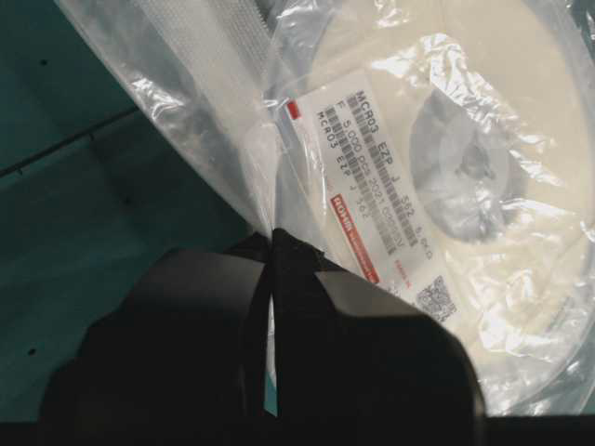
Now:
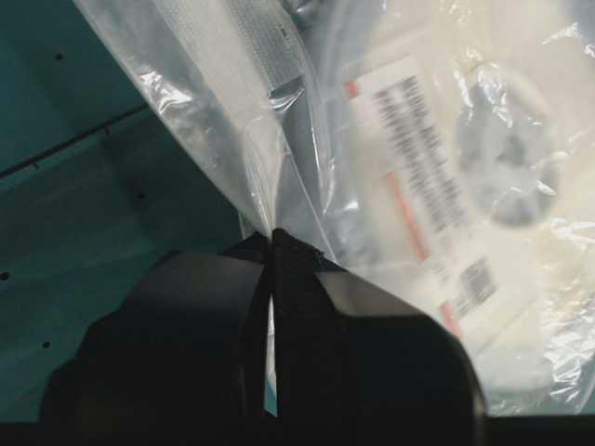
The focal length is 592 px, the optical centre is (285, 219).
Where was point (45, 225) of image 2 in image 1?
[35, 229]
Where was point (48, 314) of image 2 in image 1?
[40, 317]
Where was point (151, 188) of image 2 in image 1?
[139, 190]
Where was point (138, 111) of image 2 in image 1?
[123, 116]
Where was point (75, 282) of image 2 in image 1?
[66, 285]
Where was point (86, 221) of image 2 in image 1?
[76, 224]
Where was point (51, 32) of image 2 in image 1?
[37, 40]
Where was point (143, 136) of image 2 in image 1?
[130, 139]
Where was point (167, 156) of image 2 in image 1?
[155, 159]
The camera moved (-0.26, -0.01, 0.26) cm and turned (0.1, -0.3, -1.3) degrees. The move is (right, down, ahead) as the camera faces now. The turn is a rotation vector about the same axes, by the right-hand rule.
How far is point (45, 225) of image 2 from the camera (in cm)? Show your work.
In image 1: (35, 229)
Lens distortion: small
Without the rotation = (35, 229) rotated by (-0.1, 0.3, 1.3) degrees = (38, 224)
Parallax in x = 38 - 45 = -7 px, too small to triangulate
Depth: about 13.9 cm
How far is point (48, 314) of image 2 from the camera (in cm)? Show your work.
In image 1: (40, 317)
Lens distortion: small
Without the rotation = (40, 317) rotated by (-0.1, 0.3, 1.3) degrees = (41, 312)
Parallax in x = 41 - 48 = -7 px, too small to triangulate
Depth: about 13.8 cm
